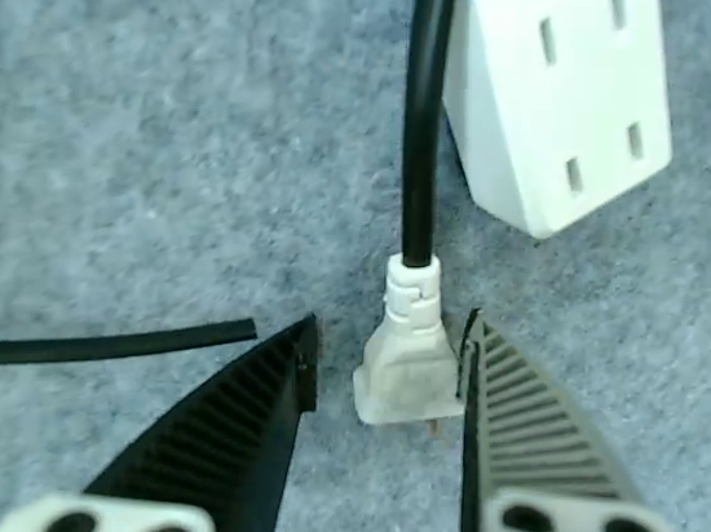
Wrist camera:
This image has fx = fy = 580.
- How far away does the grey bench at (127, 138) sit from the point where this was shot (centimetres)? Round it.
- 9 cm
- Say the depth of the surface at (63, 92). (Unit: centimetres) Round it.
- 8 cm
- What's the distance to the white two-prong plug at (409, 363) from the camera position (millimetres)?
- 114 mm
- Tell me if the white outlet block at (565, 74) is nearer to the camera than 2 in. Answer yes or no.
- no
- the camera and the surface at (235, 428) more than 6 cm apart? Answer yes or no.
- yes
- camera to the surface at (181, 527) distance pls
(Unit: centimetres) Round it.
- 7 cm
